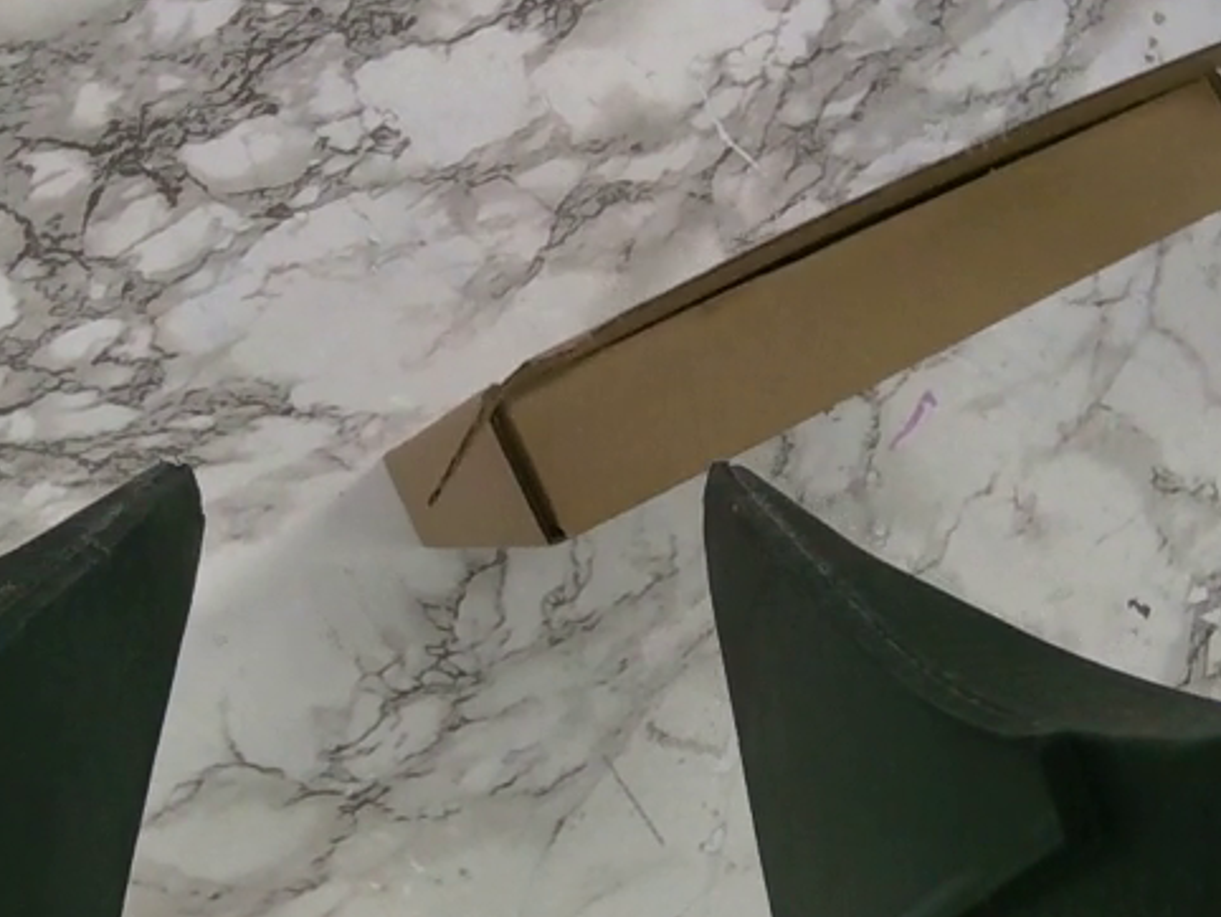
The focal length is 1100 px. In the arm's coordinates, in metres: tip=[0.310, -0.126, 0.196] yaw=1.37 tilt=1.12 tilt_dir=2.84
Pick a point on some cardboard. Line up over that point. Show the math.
Cardboard: pixel (920, 262)
Where the gripper would land: (337, 555)
Offset right in the picture: about 0.107 m
Offset up in the picture: about 0.054 m
Picture right, in the arm's axes = (cos(yaw), sin(yaw)) = (cos(1.37), sin(1.37)) = (0.199, 0.980)
Picture up, in the arm's axes = (-sin(yaw), cos(yaw)) = (-0.980, 0.199)
Move = offset right * picture right + offset up * picture up = 0.107 * (0.199, 0.980) + 0.054 * (-0.980, 0.199) = (-0.032, 0.116) m
Target = tip + move = (0.310, -0.126) + (-0.032, 0.116) = (0.278, -0.010) m
Distance to move = sqrt((-0.032)^2 + 0.116^2) = 0.120 m
Lined up already (within 0.02 m)? 0.120 >= 0.02, so no
